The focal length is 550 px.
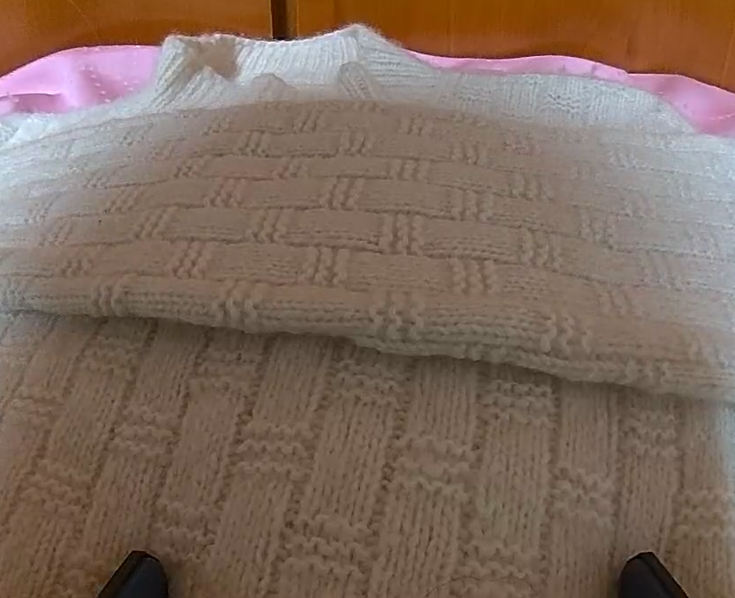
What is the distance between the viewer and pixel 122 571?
0.266ft

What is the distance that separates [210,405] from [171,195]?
0.074 meters

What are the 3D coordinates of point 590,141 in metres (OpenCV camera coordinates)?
(0.078, -0.060, 0.180)

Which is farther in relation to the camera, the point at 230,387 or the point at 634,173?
the point at 634,173

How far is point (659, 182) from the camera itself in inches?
6.44

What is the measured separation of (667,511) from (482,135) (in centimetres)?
13.0

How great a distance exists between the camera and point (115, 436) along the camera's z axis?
0.111 metres

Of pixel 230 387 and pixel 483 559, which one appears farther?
pixel 230 387

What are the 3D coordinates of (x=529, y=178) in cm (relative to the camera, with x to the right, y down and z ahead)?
(4.8, -3.8, 15.9)

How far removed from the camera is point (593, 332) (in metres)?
0.118

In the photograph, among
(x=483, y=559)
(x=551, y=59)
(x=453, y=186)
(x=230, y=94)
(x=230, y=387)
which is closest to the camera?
(x=483, y=559)

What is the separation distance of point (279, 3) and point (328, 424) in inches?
13.17

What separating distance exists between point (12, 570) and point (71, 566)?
0.62 inches

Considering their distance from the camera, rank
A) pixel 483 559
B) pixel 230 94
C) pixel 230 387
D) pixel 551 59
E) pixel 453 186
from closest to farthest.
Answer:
pixel 483 559 → pixel 230 387 → pixel 453 186 → pixel 230 94 → pixel 551 59

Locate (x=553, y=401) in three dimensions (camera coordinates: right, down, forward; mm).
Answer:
(41, 22, 113)

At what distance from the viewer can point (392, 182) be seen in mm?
154

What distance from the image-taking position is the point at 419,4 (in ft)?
1.086

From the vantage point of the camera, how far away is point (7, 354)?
130 millimetres

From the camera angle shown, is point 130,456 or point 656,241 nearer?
point 130,456

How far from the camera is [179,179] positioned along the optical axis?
164 millimetres

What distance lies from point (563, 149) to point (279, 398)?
126 millimetres

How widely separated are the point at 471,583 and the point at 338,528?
27 millimetres

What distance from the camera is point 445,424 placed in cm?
11.1
